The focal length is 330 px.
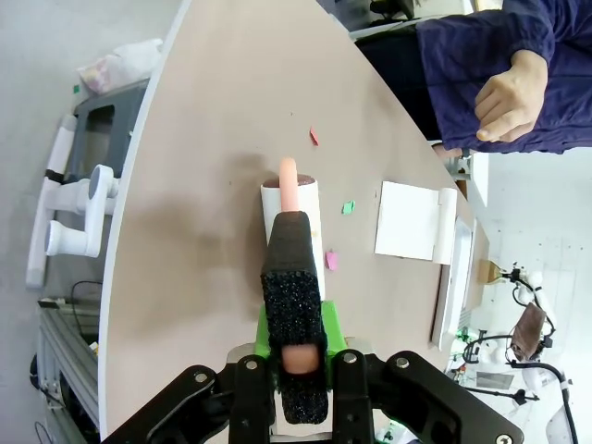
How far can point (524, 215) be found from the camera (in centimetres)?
320.2

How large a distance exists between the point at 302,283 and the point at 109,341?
0.141 metres

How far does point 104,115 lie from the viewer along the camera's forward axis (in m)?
0.851

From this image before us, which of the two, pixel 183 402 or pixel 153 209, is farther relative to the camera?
pixel 153 209

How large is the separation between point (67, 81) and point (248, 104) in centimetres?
91.3

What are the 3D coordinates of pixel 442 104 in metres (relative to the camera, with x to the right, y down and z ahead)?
(0.293, -0.282, 0.617)

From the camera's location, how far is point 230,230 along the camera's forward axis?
24.5cm

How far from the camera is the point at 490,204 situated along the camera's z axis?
11.394 ft

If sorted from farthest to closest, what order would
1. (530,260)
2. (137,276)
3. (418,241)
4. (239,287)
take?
(530,260) → (418,241) → (239,287) → (137,276)

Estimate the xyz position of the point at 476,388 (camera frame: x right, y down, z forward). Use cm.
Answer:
(148.1, 126.2, 237.8)

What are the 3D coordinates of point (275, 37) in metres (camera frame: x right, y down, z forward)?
(-0.024, -0.178, 0.258)

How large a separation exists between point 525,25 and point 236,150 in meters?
0.496

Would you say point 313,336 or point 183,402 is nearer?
point 183,402

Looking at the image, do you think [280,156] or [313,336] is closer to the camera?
[313,336]

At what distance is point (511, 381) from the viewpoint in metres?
2.262

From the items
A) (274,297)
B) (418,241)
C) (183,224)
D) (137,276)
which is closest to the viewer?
(274,297)

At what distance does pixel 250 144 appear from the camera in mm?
253

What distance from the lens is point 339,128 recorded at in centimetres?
35.4

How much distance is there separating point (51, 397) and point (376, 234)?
0.921 meters

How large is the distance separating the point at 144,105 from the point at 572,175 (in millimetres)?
4114

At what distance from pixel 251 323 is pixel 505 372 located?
2.881 metres

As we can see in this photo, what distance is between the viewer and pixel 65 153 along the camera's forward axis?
781 millimetres

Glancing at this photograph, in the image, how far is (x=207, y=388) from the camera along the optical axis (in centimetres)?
9.5
